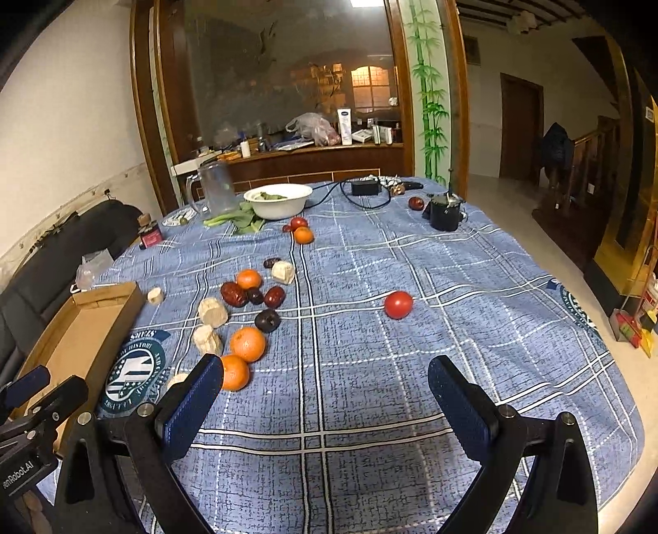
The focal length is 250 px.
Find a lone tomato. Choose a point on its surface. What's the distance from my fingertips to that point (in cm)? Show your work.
Where the fingertips would meet: pixel (327, 353), depth ≈ 12.9 cm
Lone tomato: pixel (397, 304), depth ≈ 25.7 cm
Ahead = object depth − fingertip depth = 25.7 − 12.9 = 12.8 cm
Right of the fingertips ≈ 7.5 cm
Down from the fingertips ≈ -1.5 cm
Distance = √(ahead² + right² + down²) = √(12.8² + 7.5² + (-1.5)²) = 14.9 cm
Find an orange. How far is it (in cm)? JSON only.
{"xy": [234, 371], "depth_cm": 20.4}
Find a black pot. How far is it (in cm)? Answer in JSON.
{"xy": [444, 211], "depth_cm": 40.2}
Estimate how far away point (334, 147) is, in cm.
94.0
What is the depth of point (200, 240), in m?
0.507
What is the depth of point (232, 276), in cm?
36.1
